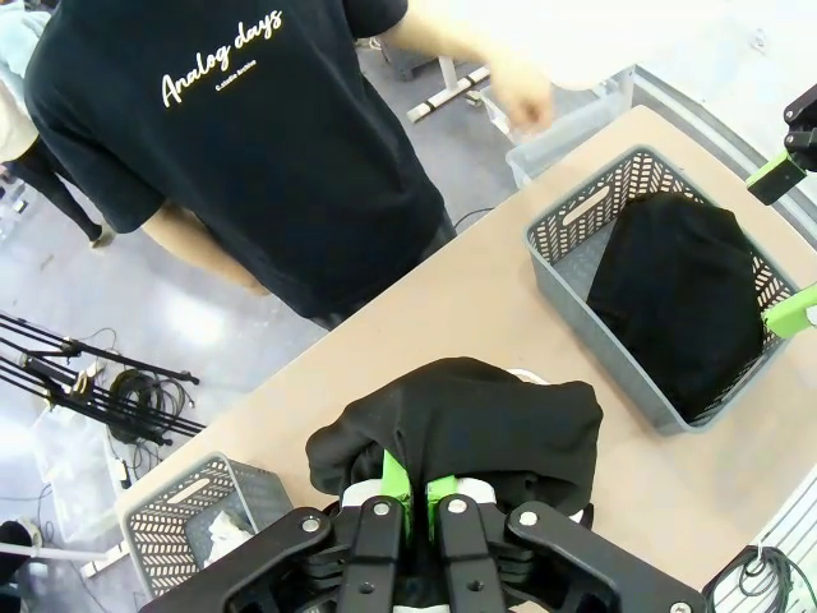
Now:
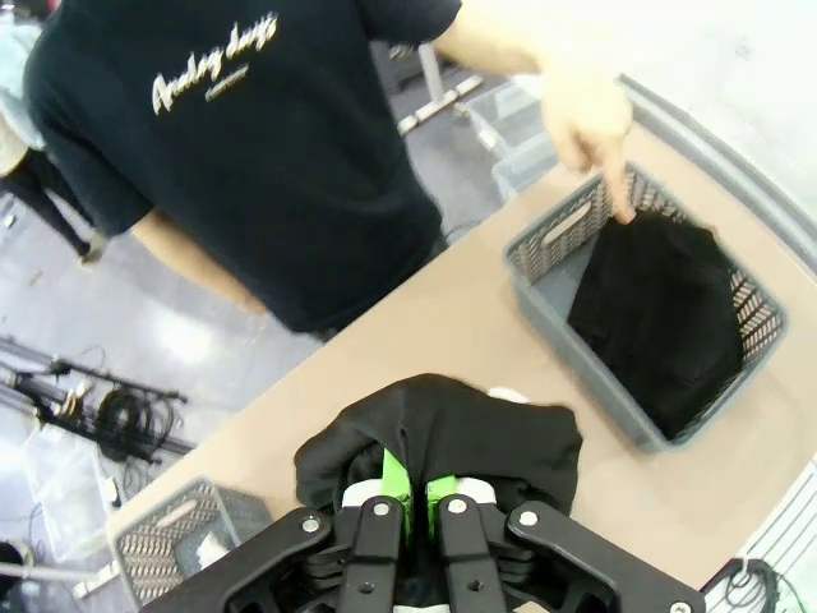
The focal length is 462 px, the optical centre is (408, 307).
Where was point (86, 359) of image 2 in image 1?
[97, 341]
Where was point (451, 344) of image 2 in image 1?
[469, 323]
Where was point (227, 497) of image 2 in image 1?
[241, 473]
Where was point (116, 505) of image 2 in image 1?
[126, 485]
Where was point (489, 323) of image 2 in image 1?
[508, 303]
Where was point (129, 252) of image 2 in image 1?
[140, 238]
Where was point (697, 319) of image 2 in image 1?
[717, 301]
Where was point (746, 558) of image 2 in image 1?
[760, 546]
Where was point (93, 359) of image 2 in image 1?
[104, 341]
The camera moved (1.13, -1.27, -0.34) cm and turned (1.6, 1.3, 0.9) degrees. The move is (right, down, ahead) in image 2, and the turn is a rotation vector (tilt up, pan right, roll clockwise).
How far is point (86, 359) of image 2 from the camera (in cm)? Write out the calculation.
Match in image 1: (97, 341)
Lens distortion: too large to triangulate
Estimated depth ≈ 208.9 cm
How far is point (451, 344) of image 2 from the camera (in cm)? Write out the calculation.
Match in image 1: (469, 323)
Lens distortion: small
Without the rotation = (469, 323) rotated by (-1.6, -1.3, -0.9) degrees = (459, 335)
Parallax in y = 335 - 344 = -9 px, too small to triangulate
Estimated depth ≈ 63.1 cm
